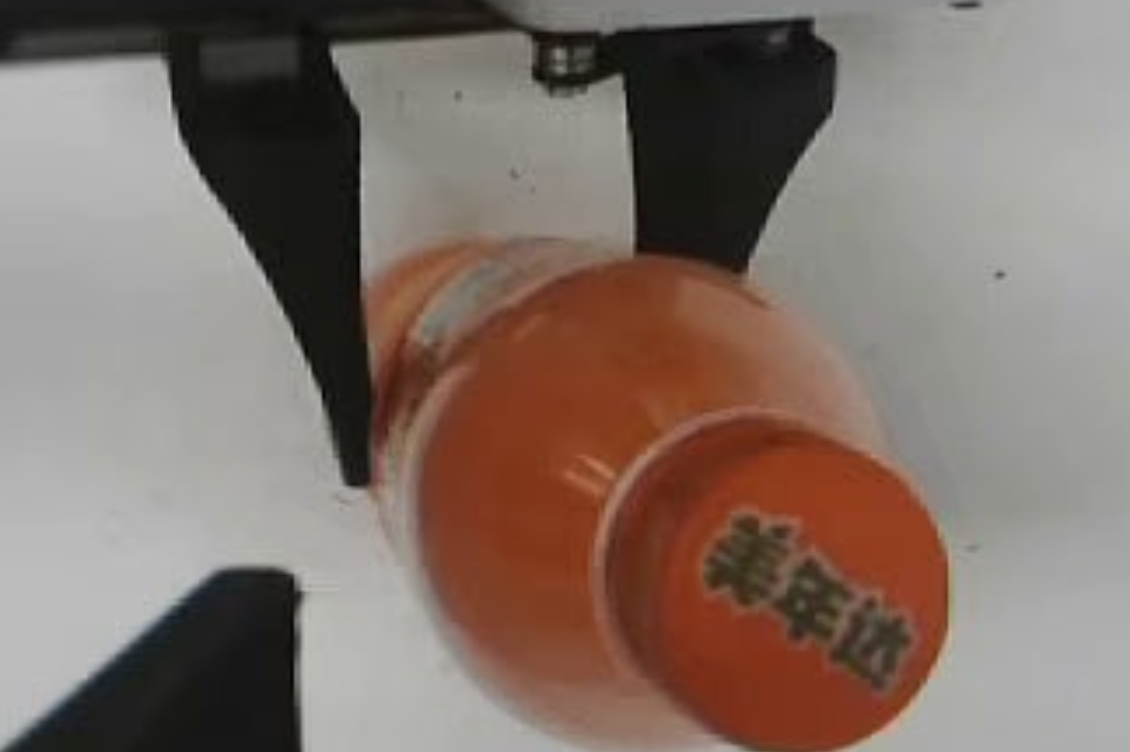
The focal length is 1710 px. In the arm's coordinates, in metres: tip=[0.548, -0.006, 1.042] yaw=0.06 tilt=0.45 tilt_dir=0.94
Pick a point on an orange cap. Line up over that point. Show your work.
Orange cap: at (806, 589)
Where the gripper would land: (623, 583)
Gap right in the image ~ 0.016 m
Gap up in the image ~ 0.000 m
Image right, in the arm's axes = (cos(yaw), sin(yaw)) = (cos(0.06), sin(0.06)) = (0.998, 0.060)
Image up, in the arm's axes = (-sin(yaw), cos(yaw)) = (-0.060, 0.998)
Move = gap right * image right + gap up * image up = 0.016 * (0.998, 0.060) + 0.000 * (-0.060, 0.998) = (0.016, 0.001) m
Target = tip + move = (0.548, -0.006) + (0.016, 0.001) = (0.564, -0.005) m
Distance to move = sqrt(0.016**2 + 0.001**2) = 0.016 m
Lined up already (within 0.02 m)? 0.016 < 0.02, so yes
